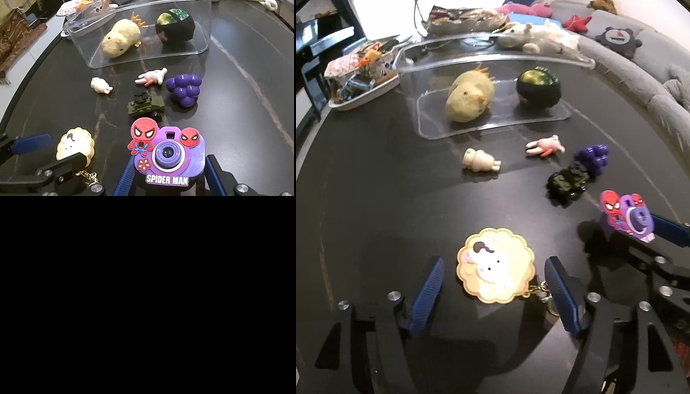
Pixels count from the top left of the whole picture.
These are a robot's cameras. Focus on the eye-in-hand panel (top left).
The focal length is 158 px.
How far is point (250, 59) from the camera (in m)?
0.216
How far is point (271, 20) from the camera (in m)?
0.298
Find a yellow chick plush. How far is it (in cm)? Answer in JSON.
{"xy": [123, 38], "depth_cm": 22.0}
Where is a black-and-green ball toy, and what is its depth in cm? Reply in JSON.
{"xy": [175, 25], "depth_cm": 20.2}
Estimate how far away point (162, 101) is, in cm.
17.0
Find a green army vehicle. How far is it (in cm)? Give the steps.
Pixel: (146, 104)
Endpoints: (128, 102), (164, 107)
Size in the image = sqrt((164 - 128)^2 + (107 - 102)^2) = 36 px
True size: about 3.9 cm
Depth = focal length * true size / size in the image = 158 * 3.9 / 36 = 17.1 cm
